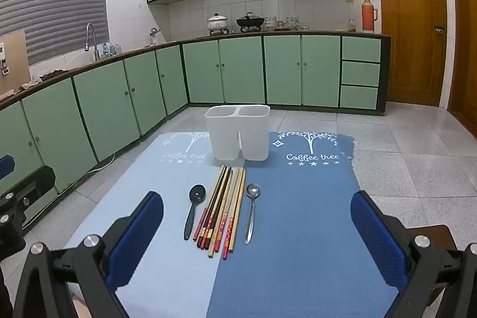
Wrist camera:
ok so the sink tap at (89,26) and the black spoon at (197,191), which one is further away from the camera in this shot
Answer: the sink tap
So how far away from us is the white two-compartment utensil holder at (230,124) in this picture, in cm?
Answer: 52.4 centimeters
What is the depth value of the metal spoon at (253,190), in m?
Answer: 0.452 meters
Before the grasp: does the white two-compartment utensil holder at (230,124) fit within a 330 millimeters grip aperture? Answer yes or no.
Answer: yes
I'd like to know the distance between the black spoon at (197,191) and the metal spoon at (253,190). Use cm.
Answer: 11.5 centimeters
